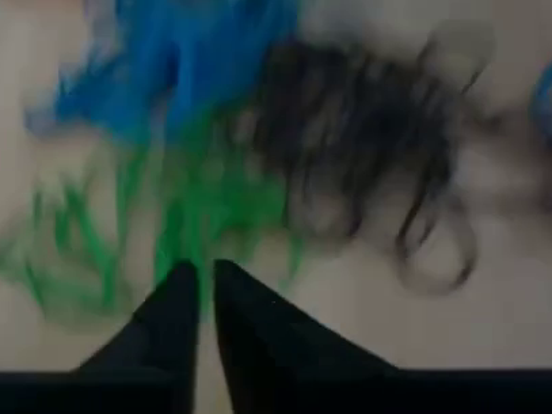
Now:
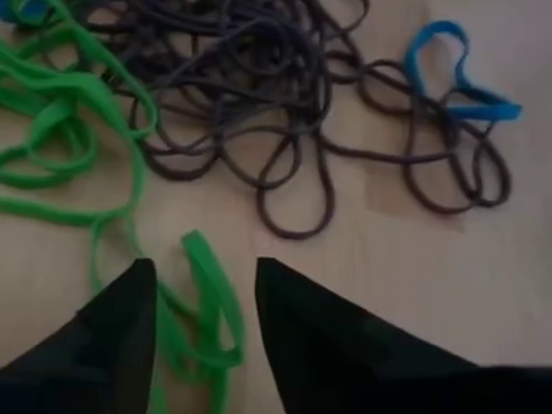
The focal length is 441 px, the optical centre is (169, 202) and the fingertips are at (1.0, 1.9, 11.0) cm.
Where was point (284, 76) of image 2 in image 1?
[407, 147]
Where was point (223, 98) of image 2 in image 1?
[355, 175]
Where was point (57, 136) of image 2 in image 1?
[230, 227]
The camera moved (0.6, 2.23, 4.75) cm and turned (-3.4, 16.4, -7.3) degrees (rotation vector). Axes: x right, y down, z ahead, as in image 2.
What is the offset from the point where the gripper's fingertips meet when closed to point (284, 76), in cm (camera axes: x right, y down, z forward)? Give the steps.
Match in image 1: (407, 147)
Lens distortion: small
Corrected for the turn = (407, 147) rotated by (3.4, -16.4, 7.3) degrees = (270, 147)
Parallax in y = 147 - 76 = 71 px
Pixels from centre = 147 - 202 = -55 px
Depth = (focal length * move down - pixels from centre * move ahead) / parallax = (441 * 2.23 - (-55) * 4.75) / 71 = (983.43 - (-261.25)) / 71 = 1244.68 / 71 = 17.5 cm
Right of the camera = (x - centre x) * depth / focal length = (284 - 169) * 17.5 / 441 = 4.6 cm
Down from the camera = (y - centre y) * depth / focal length = (76 - 202) * 17.5 / 441 = -5.0 cm
From the fingertips = (right, down, depth) - fingertips = (4.6, -5.0, 17.5) - (1.0, 1.9, 11.0) = (3.6, -6.9, 6.5) cm
Would closing now pinch that exact spot? no
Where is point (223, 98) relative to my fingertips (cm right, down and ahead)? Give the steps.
Match in image 1: (355, 175)
Lens distortion: small
Corrected for the turn = (355, 175) rotated by (3.4, -16.4, 7.3) degrees = (223, 166)
Parallax in y = 166 - 98 = 68 px
Pixels from centre = 166 - 202 = -36 px
Depth = (focal length * move down - pixels from centre * move ahead) / parallax = (441 * 2.23 - (-36) * 4.75) / 68 = (983.43 - (-171)) / 68 = 1154.43 / 68 = 17.0 cm
Right of the camera = (x - centre x) * depth / focal length = (223 - 169) * 17.0 / 441 = 2.1 cm
Down from the camera = (y - centre y) * depth / focal length = (98 - 202) * 17.0 / 441 = -4.0 cm
From the fingertips = (right, down, depth) - fingertips = (2.1, -4.0, 17.0) - (1.0, 1.9, 11.0) = (1.1, -5.9, 6.0) cm
Would closing now pinch that exact spot? no
